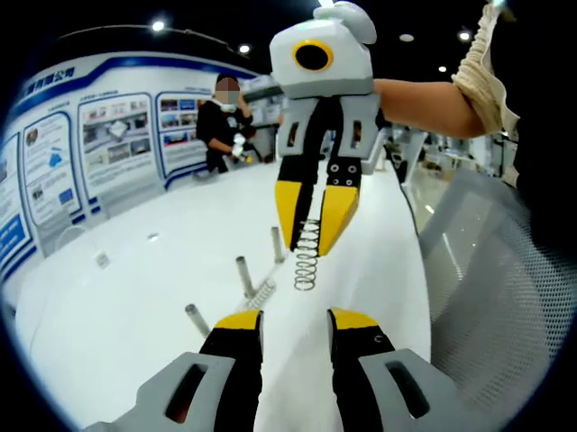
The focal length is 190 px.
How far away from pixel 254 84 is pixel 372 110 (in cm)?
291.2

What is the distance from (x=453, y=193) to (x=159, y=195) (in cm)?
125.5

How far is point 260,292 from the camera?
23.7 cm

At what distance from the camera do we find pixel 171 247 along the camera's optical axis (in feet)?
1.181

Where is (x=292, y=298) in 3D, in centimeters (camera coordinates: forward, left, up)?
(22.3, -0.1, -9.6)

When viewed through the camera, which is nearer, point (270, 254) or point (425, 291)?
point (425, 291)

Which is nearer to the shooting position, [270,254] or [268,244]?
[270,254]

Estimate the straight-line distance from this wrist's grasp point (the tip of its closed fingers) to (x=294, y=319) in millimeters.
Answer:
93

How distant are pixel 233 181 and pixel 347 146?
937mm

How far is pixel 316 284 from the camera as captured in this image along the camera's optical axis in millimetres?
242

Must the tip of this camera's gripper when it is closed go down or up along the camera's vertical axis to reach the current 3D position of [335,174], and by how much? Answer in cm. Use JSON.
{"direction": "up", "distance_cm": 8.9}

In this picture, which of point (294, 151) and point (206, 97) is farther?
point (206, 97)

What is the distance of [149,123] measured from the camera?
150.1 cm

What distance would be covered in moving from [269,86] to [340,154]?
2762 millimetres

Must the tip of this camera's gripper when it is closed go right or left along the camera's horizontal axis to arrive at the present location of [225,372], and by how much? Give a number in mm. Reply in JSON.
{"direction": "left", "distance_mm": 27}

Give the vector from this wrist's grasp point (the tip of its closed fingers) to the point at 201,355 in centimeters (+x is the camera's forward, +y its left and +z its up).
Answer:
(-5.8, 4.0, 0.3)

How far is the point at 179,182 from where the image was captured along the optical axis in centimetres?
207.5

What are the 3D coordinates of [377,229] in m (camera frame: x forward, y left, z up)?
(0.366, -0.176, -0.017)

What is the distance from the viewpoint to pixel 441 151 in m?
3.510

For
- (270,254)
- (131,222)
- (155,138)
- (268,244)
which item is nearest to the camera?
(270,254)

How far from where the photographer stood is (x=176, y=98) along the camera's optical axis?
1.707m

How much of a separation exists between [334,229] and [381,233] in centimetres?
27.7

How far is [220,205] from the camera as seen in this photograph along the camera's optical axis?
1.962ft

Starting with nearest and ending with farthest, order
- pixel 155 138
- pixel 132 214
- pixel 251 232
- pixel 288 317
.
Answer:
pixel 288 317 → pixel 251 232 → pixel 132 214 → pixel 155 138

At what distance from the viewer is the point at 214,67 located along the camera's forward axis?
6.691ft

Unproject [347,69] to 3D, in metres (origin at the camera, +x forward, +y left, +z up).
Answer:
(0.099, -0.039, 0.106)

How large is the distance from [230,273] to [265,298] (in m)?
0.081
